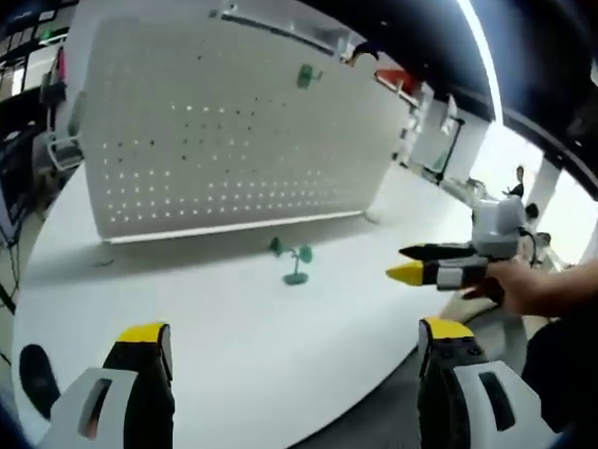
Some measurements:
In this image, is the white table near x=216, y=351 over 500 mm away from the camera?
no
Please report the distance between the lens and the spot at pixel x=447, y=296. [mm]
433 mm
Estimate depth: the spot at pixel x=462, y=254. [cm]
25.1 cm
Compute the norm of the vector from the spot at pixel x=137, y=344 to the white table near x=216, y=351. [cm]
19.3 cm
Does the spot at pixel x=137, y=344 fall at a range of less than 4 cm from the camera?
no
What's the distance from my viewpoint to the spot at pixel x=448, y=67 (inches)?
103.6 in
